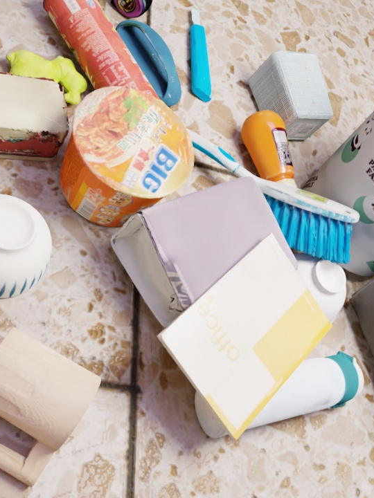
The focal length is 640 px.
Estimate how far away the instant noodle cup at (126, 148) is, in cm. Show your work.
Opposite edges: (117, 86), (117, 226)
True size parallel to the image plane ≈ 17.2 cm
Apparent size = 226 - 86 = 140 px
Depth = focal length * true size / apparent size = 640 * 17.2 / 140 = 78.6 cm
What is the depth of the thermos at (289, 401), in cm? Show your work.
Opposite edges: (196, 415), (362, 373)
True size parallel to the image plane ≈ 21.0 cm
Apparent size = sqrt((362 - 196)^2 + (415 - 373)^2) = 171 px
Depth = focal length * true size / apparent size = 640 * 21.0 / 171 = 78.6 cm
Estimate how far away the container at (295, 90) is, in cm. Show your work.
Opposite edges: (276, 51), (306, 139)
True size parallel to the image plane ≈ 14.6 cm
Apparent size = sqrt((306 - 276)^2 + (139 - 51)^2) = 93 px
Depth = focal length * true size / apparent size = 640 * 14.6 / 93 = 100.5 cm
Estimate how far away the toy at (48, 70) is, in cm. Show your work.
Opposite edges: (12, 52), (85, 90)
True size parallel to the image plane ≈ 10.8 cm
Apparent size = sqrt((85 - 12)^2 + (90 - 52)^2) = 82 px
Depth = focal length * true size / apparent size = 640 * 10.8 / 82 = 84.3 cm
